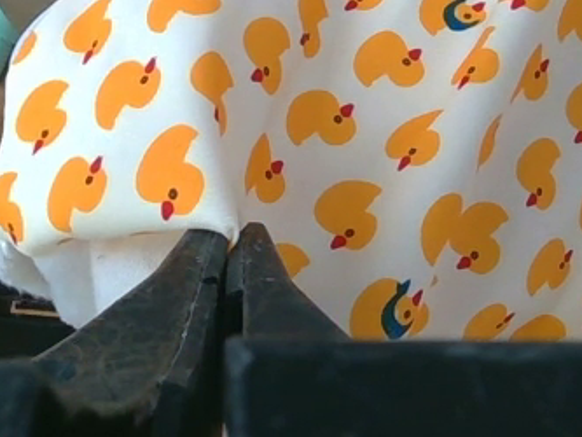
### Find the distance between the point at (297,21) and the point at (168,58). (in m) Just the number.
0.037

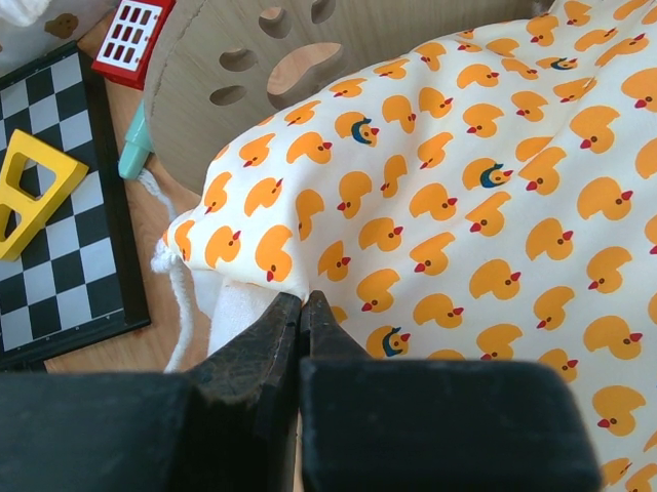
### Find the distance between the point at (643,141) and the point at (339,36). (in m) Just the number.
0.139

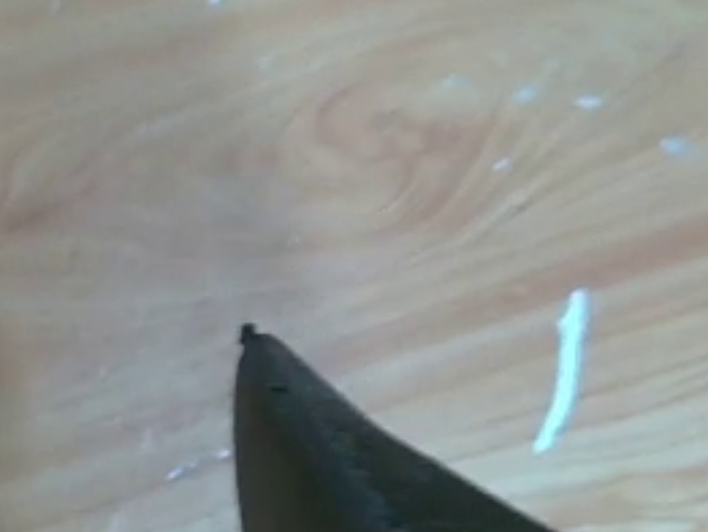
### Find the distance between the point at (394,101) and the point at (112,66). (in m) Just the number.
0.058

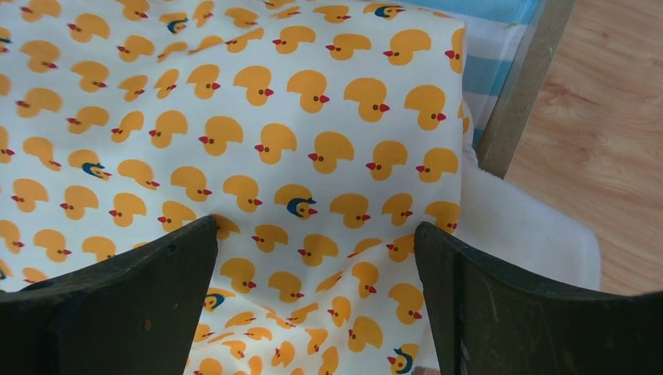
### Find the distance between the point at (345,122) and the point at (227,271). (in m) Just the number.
0.085

